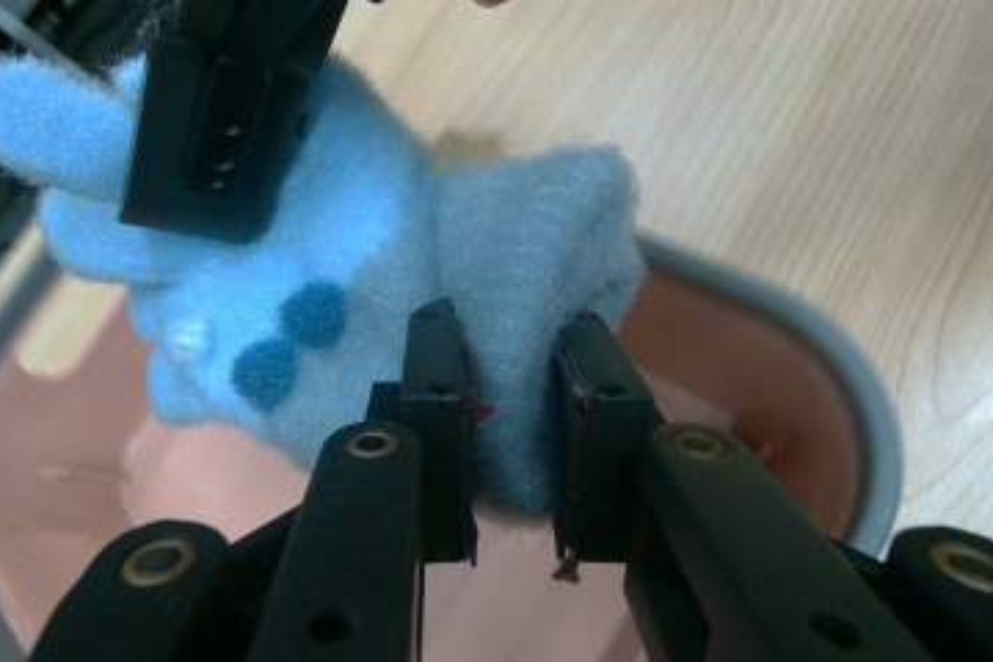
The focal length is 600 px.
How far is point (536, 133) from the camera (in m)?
0.263
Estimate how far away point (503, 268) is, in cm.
9.4
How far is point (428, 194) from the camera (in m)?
0.107
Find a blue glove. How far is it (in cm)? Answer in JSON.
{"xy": [271, 315], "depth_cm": 11.5}
